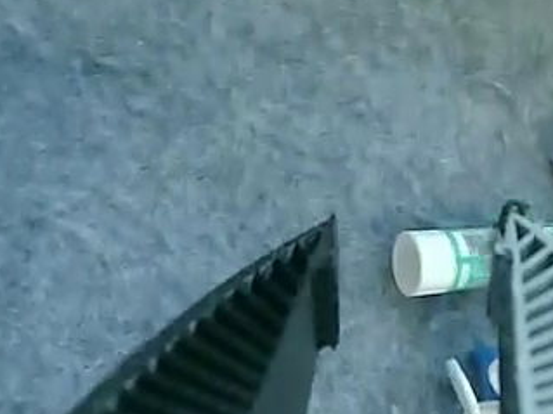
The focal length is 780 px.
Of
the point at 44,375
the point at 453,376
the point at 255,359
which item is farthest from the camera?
the point at 453,376

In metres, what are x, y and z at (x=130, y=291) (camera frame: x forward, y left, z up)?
(0.224, 0.039, -0.023)

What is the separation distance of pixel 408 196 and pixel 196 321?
15.4 cm

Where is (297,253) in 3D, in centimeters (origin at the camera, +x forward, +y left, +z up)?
(12.9, -0.3, -0.8)

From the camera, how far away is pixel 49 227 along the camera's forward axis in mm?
223

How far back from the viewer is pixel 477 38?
0.919 ft

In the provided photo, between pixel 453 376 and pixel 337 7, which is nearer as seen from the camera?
pixel 453 376

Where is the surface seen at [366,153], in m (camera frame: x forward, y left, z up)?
(0.255, -0.029, 0.017)

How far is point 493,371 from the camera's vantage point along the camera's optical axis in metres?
0.243

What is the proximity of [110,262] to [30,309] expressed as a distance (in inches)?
0.90

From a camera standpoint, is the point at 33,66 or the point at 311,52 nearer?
the point at 33,66

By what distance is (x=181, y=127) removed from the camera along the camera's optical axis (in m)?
0.240

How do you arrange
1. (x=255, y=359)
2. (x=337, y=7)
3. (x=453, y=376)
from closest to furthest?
(x=255, y=359) < (x=453, y=376) < (x=337, y=7)

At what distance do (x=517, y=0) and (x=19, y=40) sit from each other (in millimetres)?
180

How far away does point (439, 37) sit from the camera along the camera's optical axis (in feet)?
0.905

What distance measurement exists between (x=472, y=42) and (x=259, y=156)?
0.096 m

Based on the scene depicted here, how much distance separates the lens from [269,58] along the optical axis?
0.255 m

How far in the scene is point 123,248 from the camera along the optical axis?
8.92 inches

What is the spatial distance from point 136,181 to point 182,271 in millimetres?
29

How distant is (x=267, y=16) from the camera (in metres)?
0.259

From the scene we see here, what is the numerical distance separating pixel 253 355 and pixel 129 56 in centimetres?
15.6

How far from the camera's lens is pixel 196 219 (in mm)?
234

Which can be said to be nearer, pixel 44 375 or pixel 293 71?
pixel 44 375
